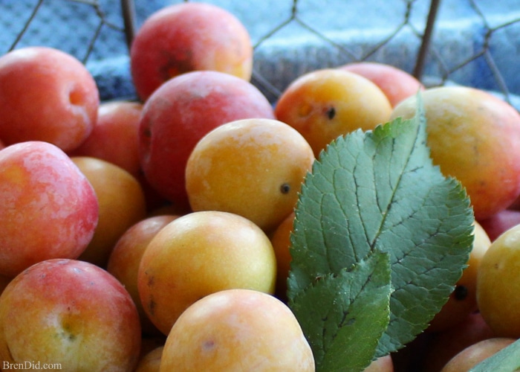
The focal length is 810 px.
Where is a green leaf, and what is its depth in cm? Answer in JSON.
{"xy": [383, 220], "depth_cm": 18.0}
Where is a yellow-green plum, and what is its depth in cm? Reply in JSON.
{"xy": [203, 263], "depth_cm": 16.8}
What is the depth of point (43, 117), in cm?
22.2
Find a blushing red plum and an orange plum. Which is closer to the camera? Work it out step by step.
Blushing red plum: pixel (191, 123), depth: about 22.2 cm
Orange plum: pixel (249, 170), depth: about 18.7 cm
Comparison: 18.7 < 22.2
Closer to the camera: orange plum
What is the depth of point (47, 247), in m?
0.18
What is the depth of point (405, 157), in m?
0.18
